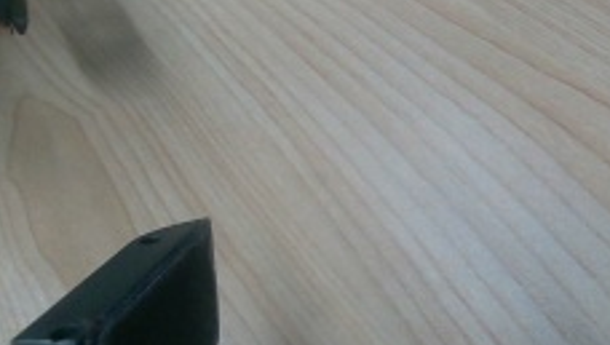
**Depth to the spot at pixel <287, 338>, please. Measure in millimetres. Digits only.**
124

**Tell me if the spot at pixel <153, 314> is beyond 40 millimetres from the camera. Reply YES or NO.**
YES

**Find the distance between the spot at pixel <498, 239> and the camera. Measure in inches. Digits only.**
5.0

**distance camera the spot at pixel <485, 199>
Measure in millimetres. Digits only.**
136

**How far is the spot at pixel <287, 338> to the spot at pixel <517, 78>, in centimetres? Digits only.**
9.6

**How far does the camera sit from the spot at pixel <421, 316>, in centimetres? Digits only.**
12.0

